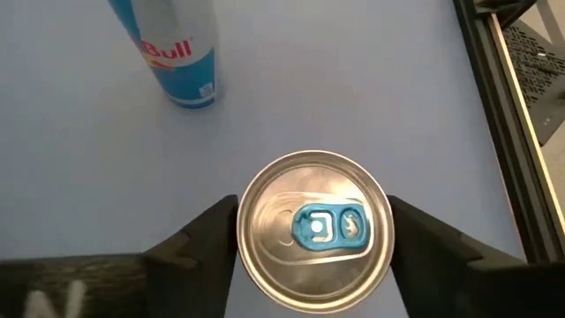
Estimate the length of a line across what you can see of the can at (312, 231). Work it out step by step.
Physical span ≈ 4.8 cm
Edge pixels: (237, 231), (393, 231)
Apparent span = 393 − 237 = 156 px
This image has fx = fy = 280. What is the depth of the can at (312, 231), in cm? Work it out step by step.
Depth = focal length × physical span ÷ apparent span = 280 × 4.8 ÷ 156 = 8.6 cm
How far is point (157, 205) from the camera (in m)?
0.215
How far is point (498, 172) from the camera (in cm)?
24.8
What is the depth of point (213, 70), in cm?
20.6
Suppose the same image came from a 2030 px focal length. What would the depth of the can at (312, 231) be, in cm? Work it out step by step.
Depth = focal length × physical span ÷ apparent span = 2030 × 4.8 ÷ 156 = 62.5 cm
